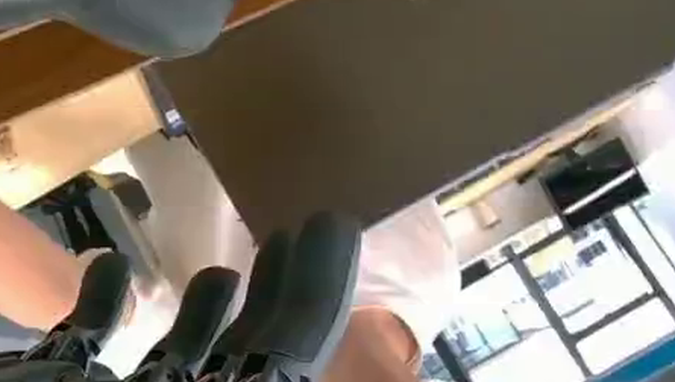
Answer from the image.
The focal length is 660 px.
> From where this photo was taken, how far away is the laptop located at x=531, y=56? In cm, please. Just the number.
37.5
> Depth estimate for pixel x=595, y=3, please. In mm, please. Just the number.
389
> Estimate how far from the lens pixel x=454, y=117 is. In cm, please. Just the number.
35.8
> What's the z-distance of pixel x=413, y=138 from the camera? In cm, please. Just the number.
35.4
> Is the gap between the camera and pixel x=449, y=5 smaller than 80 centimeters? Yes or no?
yes
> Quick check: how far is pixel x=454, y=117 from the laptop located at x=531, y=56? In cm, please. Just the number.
5.5
